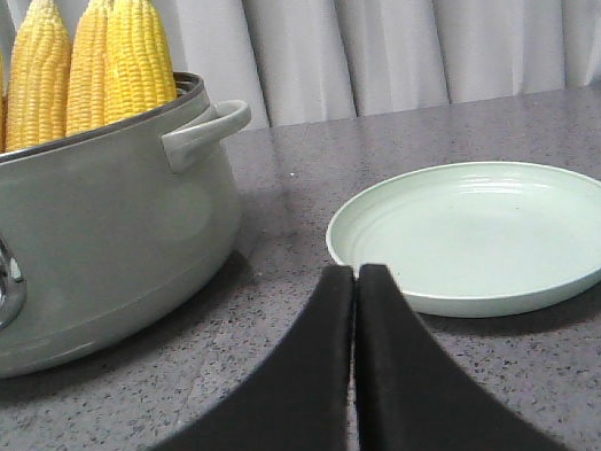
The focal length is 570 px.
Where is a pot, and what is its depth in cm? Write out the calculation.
Pixel: (116, 217)
Edge pixels: (72, 136), (153, 320)
Span in pixels = √((153 − 72)² + (320 − 136)²) = 201 px
Physical span ≈ 11.9 cm
Distance from the camera = focal length × physical span / span in pixels = 570 × 11.9 / 201 = 33.7 cm
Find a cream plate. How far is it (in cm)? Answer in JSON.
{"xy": [479, 239], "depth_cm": 39.8}
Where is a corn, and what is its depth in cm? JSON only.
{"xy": [141, 84], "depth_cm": 40.0}
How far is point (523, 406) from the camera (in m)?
0.26
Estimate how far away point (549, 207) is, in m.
0.41
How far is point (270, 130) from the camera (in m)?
0.79
